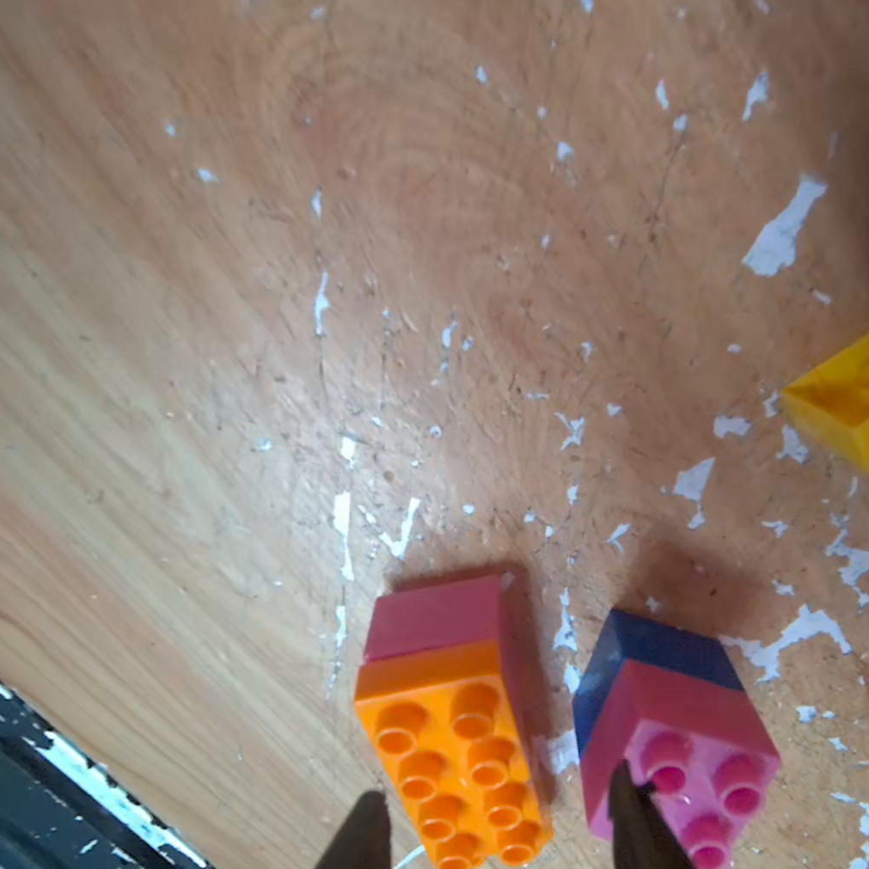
### From the camera's view, does putting your hand on the left side of the pink brick at (701, 773) and pushing move the pink brick at (701, 773) toward the long orange brick at (456, 764)?
a. no
b. yes
a

### If I exchange the positions of the blue brick at (663, 644) and the long orange brick at (456, 764), which way does the long orange brick at (456, 764) travel in this photo, left or right?
a. left
b. right
b

### To get the pink brick at (701, 773) more centred, should the arm rotate the camera a bit left?
a. no
b. yes
a

